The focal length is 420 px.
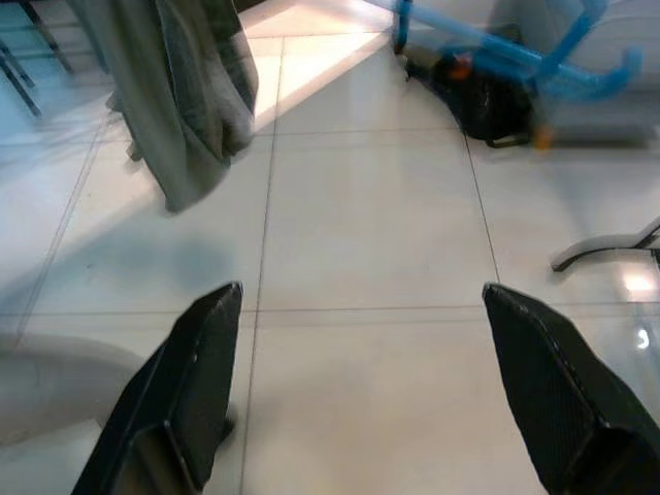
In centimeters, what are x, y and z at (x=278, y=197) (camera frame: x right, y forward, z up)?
(-13.0, 106.0, 11.1)

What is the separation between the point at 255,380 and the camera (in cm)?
82.7

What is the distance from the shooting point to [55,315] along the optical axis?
0.904 meters

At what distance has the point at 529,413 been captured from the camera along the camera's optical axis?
88 millimetres

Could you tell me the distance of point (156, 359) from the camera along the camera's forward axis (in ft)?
0.258

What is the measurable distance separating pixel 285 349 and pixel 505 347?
79.0 cm

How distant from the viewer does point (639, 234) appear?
0.893 metres

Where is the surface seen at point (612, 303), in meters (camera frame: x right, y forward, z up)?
(0.570, 0.838, -0.127)

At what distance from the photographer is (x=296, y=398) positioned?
807 millimetres

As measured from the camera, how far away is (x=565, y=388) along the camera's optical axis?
7.4 cm

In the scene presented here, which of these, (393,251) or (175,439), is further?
(393,251)

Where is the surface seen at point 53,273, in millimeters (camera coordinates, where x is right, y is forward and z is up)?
(-639, 955, -76)

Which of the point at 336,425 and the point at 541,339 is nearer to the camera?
the point at 541,339

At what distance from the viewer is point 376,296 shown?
0.896 metres

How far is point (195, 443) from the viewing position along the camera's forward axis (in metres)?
0.075

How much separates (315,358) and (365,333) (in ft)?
0.376

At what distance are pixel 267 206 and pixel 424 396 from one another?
1.877ft

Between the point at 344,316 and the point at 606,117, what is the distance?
676mm

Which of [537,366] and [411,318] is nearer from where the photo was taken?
[537,366]

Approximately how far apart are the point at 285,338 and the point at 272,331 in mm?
31

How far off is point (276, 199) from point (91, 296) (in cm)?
47.8
